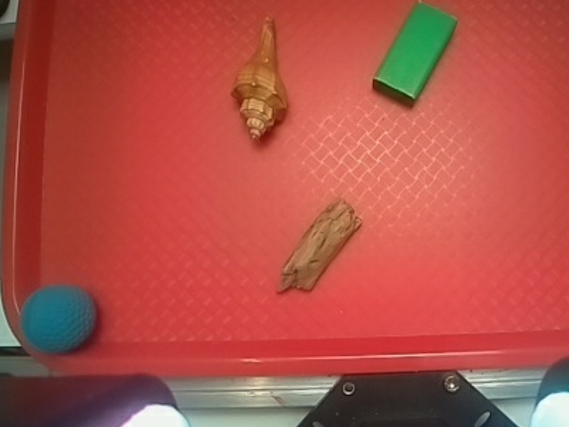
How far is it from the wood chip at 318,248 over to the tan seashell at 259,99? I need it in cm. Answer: 9.5 cm
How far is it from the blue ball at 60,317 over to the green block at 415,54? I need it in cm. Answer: 26.8 cm
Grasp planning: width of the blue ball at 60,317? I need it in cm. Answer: 4.4 cm
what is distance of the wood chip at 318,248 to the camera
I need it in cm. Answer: 27.9 cm
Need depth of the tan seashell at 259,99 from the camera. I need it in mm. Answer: 275 mm
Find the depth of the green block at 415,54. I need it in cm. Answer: 28.8 cm
